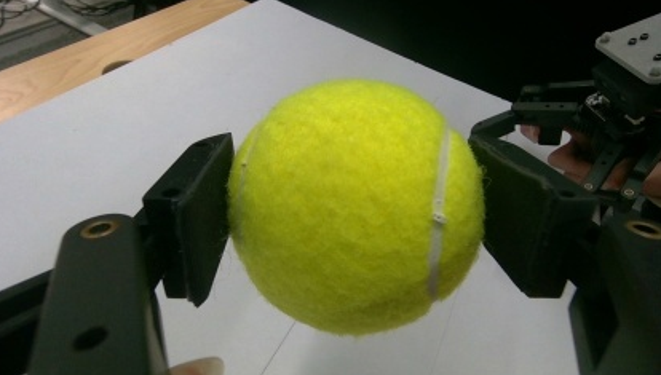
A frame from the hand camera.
depth reading for the fuzzy yellow-green tennis ball at (356,206) ... 6.0 centimetres
dist the fuzzy yellow-green tennis ball at (356,206) to the spot at pixel (417,134) ... 1.9 centimetres
depth reading for the spot at pixel (315,130) ... 6.4 centimetres
